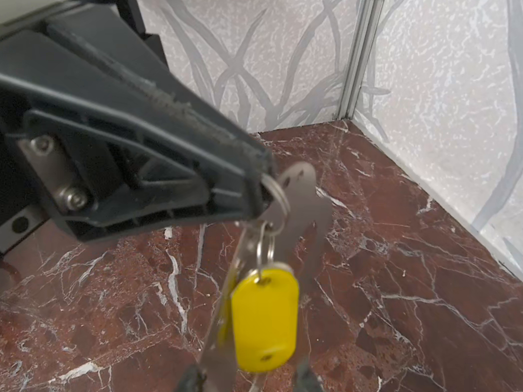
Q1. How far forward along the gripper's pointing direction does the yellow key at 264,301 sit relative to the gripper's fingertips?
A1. 1.6 centimeters

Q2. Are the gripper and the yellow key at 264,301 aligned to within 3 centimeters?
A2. yep

